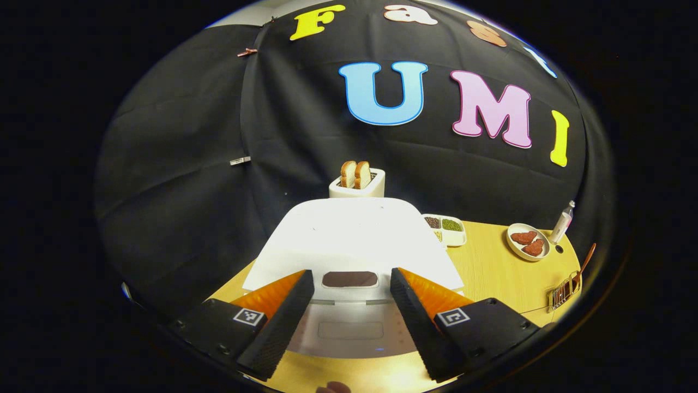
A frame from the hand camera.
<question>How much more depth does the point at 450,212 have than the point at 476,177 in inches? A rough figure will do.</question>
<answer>4 inches</answer>
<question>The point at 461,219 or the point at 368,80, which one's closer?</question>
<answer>The point at 368,80</answer>
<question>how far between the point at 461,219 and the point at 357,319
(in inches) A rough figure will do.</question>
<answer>26 inches</answer>
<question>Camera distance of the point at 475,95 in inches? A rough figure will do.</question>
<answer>15 inches</answer>
